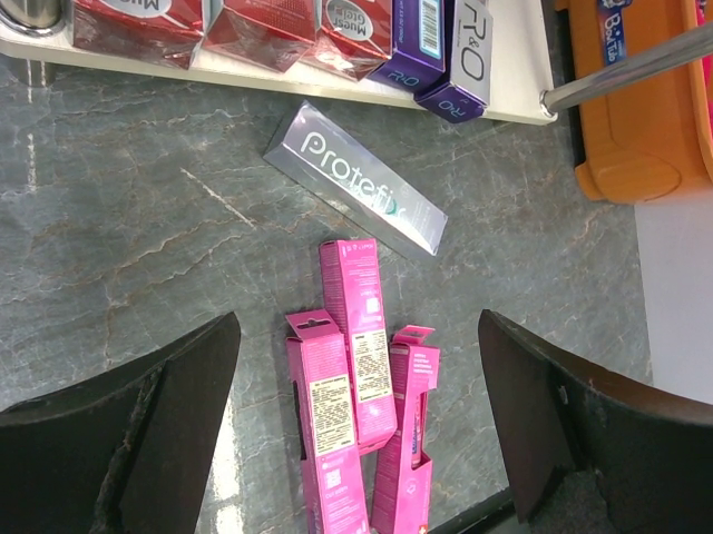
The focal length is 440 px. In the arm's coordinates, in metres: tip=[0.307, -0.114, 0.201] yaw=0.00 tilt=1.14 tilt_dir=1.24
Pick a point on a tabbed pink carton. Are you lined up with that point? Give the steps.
Tabbed pink carton: at (350, 261)
Spot straight below the gripper: (200, 330)
Gap right in the image: about 0.103 m
Gap up in the image: about 0.054 m
Image right, in the arm's axes = (cos(yaw), sin(yaw)) = (cos(0.00), sin(0.00)) = (1.000, 0.000)
Image up, in the arm's axes = (-sin(yaw), cos(yaw)) = (0.000, 1.000)
Move = gap right * image right + gap up * image up = 0.103 * (1.000, 0.000) + 0.054 * (0.000, 1.000) = (0.103, 0.054) m
Target = tip + move = (0.307, -0.114) + (0.103, 0.054) = (0.410, -0.060) m
Length of the move = sqrt(0.103^2 + 0.054^2) = 0.116 m
Lined up (within 0.02 m)? 0.116 >= 0.02, so no
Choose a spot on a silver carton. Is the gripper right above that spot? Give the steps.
Silver carton: at (310, 149)
Spot straight below the gripper: (200, 330)
Gap right in the image: about 0.061 m
Gap up in the image: about 0.133 m
Image right, in the arm's axes = (cos(yaw), sin(yaw)) = (cos(0.00), sin(0.00)) = (1.000, 0.000)
Image up, in the arm's axes = (-sin(yaw), cos(yaw)) = (0.000, 1.000)
Move = gap right * image right + gap up * image up = 0.061 * (1.000, 0.000) + 0.133 * (0.000, 1.000) = (0.061, 0.133) m
Target = tip + move = (0.307, -0.114) + (0.061, 0.133) = (0.368, 0.019) m
Length of the move = sqrt(0.061^2 + 0.133^2) = 0.146 m
Lined up (within 0.02 m)? 0.146 >= 0.02, so no
